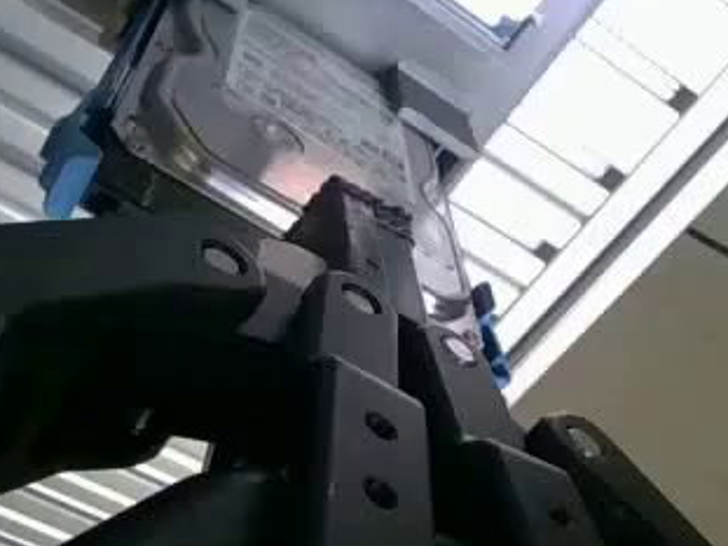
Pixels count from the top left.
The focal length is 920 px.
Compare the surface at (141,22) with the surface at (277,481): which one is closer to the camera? surface at (277,481)
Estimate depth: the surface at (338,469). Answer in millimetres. 79
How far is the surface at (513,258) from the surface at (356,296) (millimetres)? 280
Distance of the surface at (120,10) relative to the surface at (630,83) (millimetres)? 189
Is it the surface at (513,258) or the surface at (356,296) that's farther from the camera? surface at (513,258)
